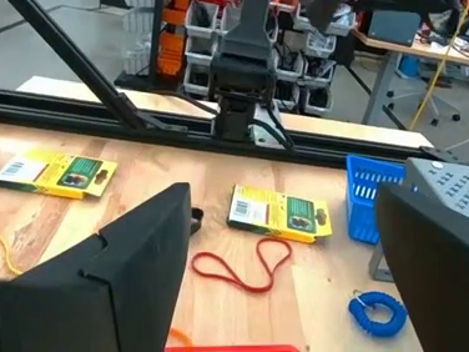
To bring the tool in line with the blue coil, nudge it right.
Looking through the wrist camera, the vertical separation between the gripper's forward line and the blue coil is 23 centimetres down.
Projected onto the approach axis, the distance from the fingertips to the blue coil comes to 20 centimetres.
